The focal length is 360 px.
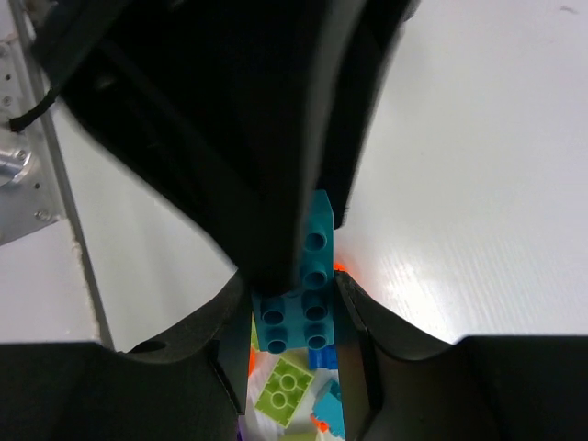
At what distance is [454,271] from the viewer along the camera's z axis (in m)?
0.29

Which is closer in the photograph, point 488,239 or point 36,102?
point 488,239

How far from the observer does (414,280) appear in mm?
291

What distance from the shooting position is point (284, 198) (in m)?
0.09

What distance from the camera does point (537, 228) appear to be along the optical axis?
0.914ft

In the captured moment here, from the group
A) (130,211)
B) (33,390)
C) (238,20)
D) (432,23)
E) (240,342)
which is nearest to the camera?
(33,390)

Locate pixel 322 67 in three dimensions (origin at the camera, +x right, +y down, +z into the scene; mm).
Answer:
(4, -29, 66)

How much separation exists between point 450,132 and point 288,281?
24.5 centimetres

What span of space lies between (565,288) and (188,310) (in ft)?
1.01

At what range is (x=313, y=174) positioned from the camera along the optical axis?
3.42 inches

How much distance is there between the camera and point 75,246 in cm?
34.1

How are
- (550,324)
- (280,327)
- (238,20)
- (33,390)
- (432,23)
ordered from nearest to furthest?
(33,390) < (238,20) < (280,327) < (550,324) < (432,23)

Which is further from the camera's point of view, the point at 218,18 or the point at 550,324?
the point at 550,324

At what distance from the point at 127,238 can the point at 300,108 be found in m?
0.32

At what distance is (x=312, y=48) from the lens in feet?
0.20

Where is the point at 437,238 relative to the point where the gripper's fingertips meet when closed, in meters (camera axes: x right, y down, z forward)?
(0.113, -0.011, 0.142)

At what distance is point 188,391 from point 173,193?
0.174ft

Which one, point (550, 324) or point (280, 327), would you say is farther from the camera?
point (550, 324)

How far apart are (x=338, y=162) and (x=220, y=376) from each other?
0.276 feet

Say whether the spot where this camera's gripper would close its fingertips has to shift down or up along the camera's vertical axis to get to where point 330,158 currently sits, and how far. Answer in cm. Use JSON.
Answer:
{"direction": "up", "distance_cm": 4.6}

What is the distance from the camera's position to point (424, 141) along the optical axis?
298 mm

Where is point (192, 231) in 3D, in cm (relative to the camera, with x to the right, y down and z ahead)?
(-9.8, 0.5, 32.7)

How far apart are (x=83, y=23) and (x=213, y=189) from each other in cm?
4.2

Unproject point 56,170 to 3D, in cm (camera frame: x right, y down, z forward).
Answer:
(-24.2, -5.4, 35.4)

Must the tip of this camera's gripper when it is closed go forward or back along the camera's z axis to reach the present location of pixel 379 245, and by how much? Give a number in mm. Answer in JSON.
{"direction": "forward", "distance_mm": 149}

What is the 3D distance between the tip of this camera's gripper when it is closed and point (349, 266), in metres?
0.16

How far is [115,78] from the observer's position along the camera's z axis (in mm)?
78
